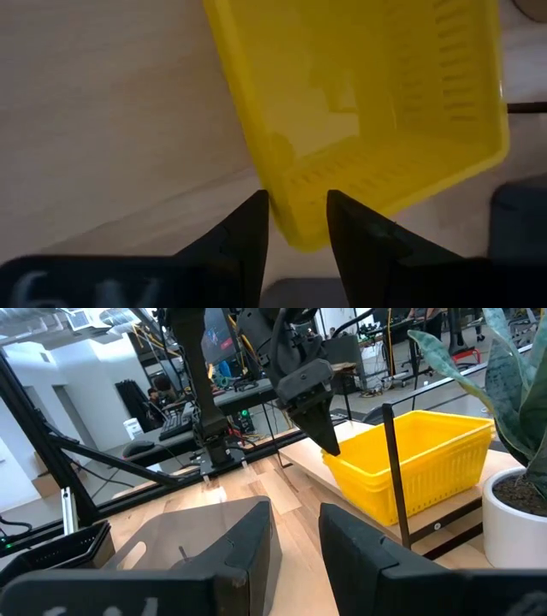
**Question:** Give the horizontal offset in the image from the fingertips to the yellow baskets at 416,466. In m, please.
**Answer:** That's 0.128 meters right.

**Question:** Compute the distance along the gripper's forward axis from the finger tips to the yellow baskets at 416,466. In m, please.
**Answer:** Close to 0.150 meters.

